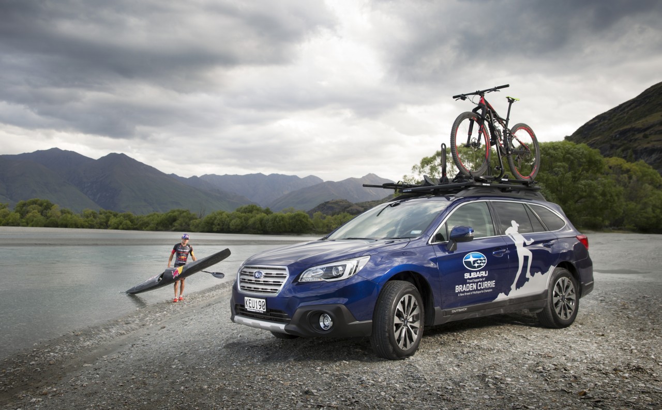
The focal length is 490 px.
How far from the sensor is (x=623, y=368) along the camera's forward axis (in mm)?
5289

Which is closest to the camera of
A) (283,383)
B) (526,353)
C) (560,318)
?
(283,383)

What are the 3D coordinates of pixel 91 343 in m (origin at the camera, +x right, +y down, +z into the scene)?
(-4.33, 2.51, 8.92)

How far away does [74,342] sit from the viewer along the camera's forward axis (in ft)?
29.9

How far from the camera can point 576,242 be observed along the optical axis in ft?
25.7

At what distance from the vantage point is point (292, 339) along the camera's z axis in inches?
270

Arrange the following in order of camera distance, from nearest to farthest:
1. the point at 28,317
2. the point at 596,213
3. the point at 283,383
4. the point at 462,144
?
the point at 283,383 → the point at 462,144 → the point at 28,317 → the point at 596,213

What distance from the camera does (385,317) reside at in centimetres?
523

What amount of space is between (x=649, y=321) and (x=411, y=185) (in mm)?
4760

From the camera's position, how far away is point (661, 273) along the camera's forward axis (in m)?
17.2

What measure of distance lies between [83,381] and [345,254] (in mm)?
3406

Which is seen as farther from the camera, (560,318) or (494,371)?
(560,318)

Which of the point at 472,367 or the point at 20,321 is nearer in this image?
the point at 472,367

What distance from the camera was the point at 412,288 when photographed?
5523 millimetres

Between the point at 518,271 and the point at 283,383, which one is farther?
the point at 518,271

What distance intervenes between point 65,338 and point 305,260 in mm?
6660

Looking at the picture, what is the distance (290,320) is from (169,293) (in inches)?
522

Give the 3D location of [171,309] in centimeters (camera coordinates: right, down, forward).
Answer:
(-415, 274, 1290)

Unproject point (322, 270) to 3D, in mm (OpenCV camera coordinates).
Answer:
(-85, 694, 5234)

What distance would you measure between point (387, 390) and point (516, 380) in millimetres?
1328

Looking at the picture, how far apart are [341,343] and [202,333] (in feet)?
9.06

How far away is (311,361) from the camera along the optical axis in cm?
568

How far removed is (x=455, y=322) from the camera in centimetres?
784
